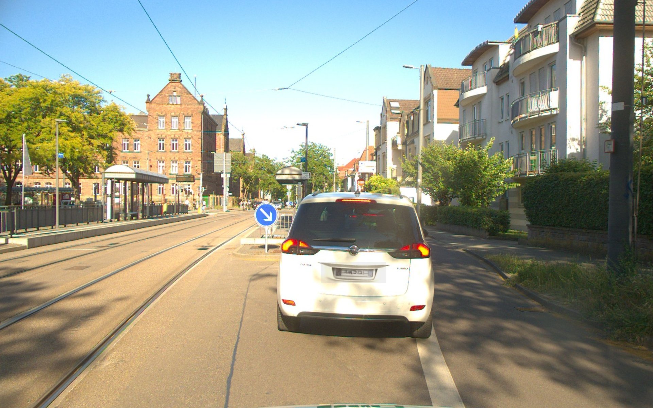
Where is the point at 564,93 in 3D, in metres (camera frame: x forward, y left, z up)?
(25.23, -10.70, 4.70)

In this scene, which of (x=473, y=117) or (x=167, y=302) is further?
(x=473, y=117)

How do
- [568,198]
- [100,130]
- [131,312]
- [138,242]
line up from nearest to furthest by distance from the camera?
[131,312] < [568,198] < [138,242] < [100,130]

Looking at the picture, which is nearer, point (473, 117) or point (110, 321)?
point (110, 321)

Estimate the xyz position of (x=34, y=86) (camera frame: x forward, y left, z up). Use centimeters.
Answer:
(5113, 2764, 1013)

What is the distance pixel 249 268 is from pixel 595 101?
18.4 meters

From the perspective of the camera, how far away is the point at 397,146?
63979 millimetres

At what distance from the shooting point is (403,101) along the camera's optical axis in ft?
228

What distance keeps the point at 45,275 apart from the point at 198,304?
4.98m

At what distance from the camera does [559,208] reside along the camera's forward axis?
16.9 meters

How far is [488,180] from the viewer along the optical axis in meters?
28.5

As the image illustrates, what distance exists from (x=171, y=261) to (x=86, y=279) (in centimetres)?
347

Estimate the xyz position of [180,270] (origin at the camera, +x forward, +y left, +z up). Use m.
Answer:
(12.22, 3.36, -1.48)

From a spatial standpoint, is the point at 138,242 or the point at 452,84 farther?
the point at 452,84

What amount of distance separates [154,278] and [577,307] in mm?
7709

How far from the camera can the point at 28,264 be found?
43.8 ft

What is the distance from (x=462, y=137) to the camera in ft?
133

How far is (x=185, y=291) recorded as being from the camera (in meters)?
9.38

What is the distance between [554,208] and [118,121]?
1951 inches

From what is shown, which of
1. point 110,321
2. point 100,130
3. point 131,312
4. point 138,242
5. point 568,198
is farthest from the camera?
point 100,130

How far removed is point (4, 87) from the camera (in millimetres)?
56528

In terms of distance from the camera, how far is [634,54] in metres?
8.65

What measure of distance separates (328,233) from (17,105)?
177 ft
